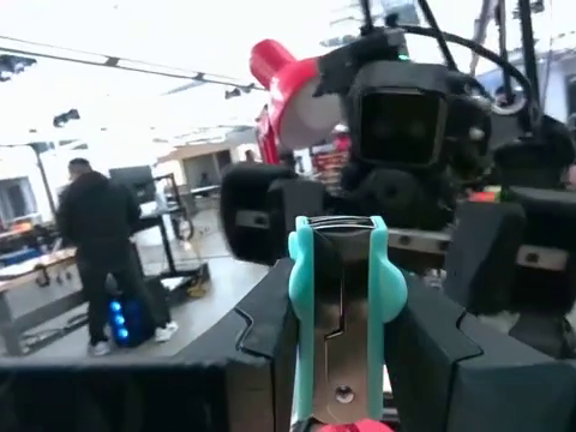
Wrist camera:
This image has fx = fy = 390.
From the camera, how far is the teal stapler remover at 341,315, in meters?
0.088 meters.
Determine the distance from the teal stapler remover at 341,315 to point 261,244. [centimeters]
14.0 centimeters.
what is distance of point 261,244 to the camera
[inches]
8.9 inches.
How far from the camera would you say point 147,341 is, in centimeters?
340.0 centimeters.
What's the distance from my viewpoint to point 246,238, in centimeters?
22.4 centimeters.
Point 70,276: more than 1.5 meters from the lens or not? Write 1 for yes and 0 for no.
1
